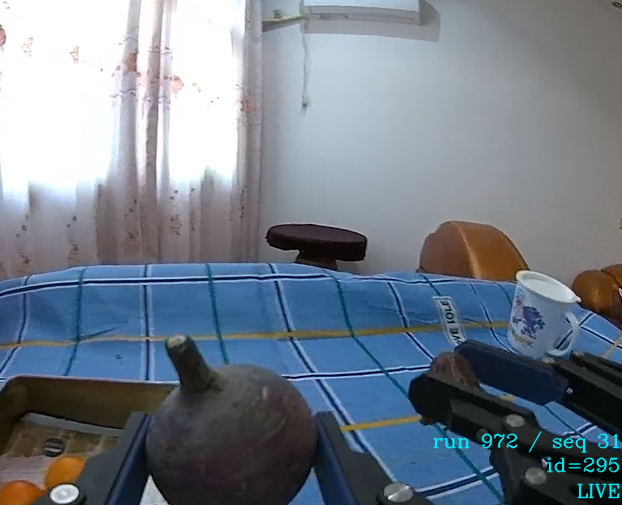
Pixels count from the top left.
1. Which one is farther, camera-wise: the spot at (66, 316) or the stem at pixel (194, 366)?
the spot at (66, 316)
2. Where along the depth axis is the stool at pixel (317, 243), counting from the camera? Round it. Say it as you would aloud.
eighty-five inches
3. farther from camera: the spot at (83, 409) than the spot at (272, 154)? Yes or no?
no
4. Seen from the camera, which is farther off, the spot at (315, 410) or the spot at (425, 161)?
the spot at (425, 161)
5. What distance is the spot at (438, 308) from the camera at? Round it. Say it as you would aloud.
nineteen inches
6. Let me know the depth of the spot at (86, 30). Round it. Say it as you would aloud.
thirty-nine inches
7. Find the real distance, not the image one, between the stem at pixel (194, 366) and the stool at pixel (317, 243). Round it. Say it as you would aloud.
eighty-one inches
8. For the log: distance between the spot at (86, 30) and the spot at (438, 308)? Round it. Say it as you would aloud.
fifty-three inches
